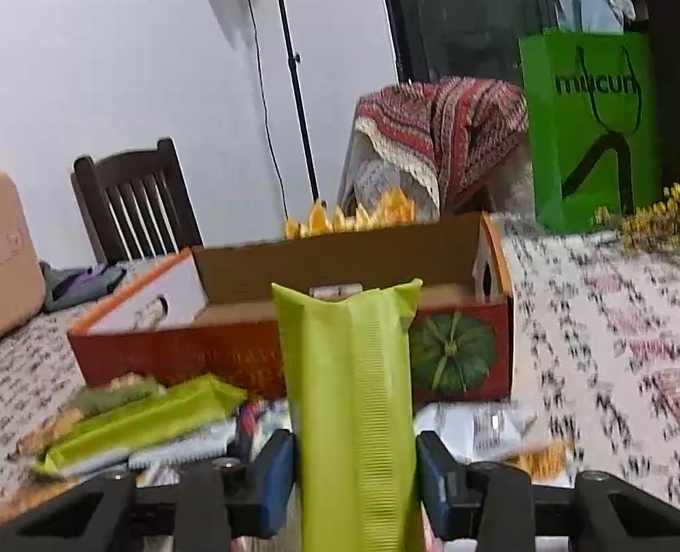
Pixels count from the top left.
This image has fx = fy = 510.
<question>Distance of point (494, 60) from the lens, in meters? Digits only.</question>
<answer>1.959</answer>
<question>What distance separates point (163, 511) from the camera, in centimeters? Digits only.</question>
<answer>8.4</answer>
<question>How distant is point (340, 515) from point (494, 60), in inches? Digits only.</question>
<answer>86.3</answer>
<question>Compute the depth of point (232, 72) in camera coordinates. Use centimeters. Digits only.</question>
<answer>185.0</answer>
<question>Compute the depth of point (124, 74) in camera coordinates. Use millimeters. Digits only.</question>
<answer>1202</answer>
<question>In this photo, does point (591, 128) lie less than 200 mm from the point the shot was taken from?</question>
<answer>No</answer>
